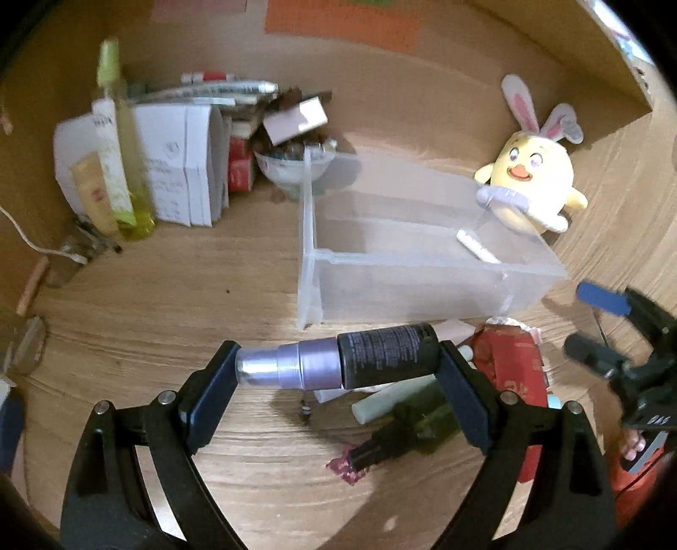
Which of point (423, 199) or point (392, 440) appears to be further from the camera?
point (423, 199)

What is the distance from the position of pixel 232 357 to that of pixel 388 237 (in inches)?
9.01

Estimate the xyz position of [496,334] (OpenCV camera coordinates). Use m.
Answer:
(0.122, 0.047, 0.171)

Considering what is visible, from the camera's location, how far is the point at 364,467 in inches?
4.34

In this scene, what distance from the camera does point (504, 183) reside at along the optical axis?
0.34m

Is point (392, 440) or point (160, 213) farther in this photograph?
point (160, 213)

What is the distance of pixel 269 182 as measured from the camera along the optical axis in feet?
1.09

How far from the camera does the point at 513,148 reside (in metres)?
0.32

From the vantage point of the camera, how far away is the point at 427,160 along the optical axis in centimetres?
39.7

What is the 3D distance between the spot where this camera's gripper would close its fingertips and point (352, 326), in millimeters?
73

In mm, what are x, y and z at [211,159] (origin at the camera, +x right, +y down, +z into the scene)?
(-120, -109, 209)

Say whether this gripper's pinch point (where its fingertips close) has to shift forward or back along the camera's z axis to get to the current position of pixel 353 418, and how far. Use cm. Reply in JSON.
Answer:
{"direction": "forward", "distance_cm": 2.1}

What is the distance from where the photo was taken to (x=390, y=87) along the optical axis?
0.992 feet

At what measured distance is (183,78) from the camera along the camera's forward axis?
232mm

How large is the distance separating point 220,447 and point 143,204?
0.808ft

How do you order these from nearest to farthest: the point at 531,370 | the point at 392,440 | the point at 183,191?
the point at 392,440, the point at 531,370, the point at 183,191

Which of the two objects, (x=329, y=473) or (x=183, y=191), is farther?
(x=183, y=191)

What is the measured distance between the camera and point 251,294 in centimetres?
20.7

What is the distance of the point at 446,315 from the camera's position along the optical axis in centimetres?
21.5

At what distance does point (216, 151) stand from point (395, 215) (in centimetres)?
22.1

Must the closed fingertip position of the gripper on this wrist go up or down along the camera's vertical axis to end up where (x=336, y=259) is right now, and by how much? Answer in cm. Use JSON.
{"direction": "up", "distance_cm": 4.3}

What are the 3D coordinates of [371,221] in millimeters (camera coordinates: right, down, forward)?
(40, -63, 305)

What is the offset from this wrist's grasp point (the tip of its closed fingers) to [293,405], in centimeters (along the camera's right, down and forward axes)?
(-2.9, 5.0, 2.1)

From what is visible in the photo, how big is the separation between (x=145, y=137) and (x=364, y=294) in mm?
249

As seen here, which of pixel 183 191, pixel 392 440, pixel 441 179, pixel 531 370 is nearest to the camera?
pixel 392 440

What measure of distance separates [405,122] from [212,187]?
0.30 m

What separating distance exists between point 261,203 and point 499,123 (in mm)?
426
